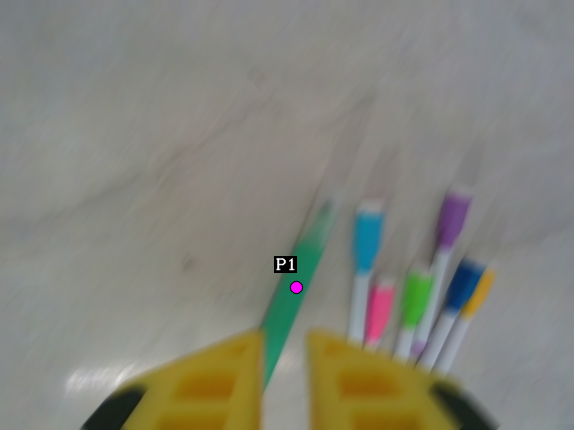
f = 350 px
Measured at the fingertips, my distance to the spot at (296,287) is 3.9 inches.
